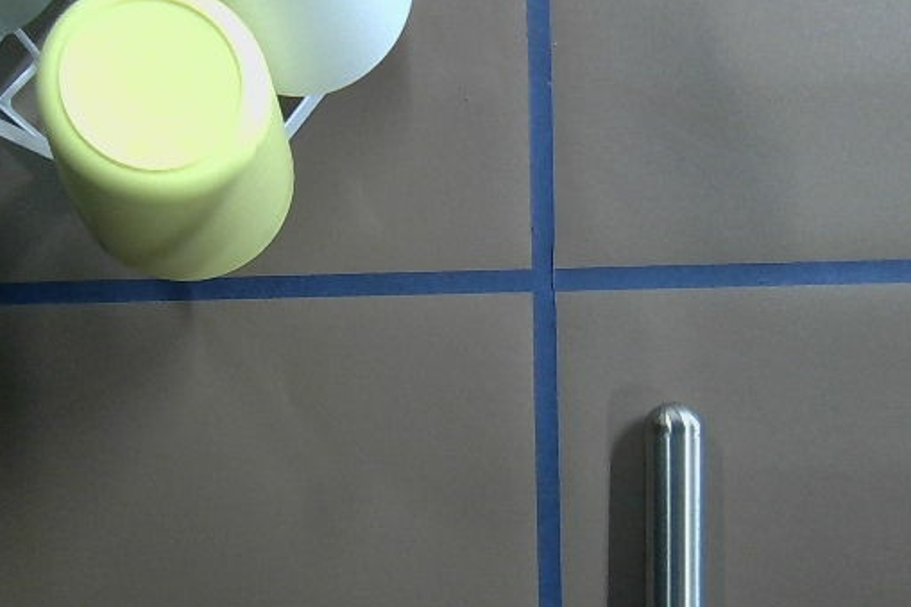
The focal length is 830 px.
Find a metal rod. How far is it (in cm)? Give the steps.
Pixel: (673, 427)
Edges: (649, 595), (703, 595)
Size in the image = 703 - 649 = 54 px
Actual size ~ 2.1 cm
Depth = focal length * actual size / size in the image = 830 * 2.1 / 54 = 32.3 cm
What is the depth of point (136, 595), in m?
0.36
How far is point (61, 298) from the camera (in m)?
0.36
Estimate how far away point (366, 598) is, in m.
0.36
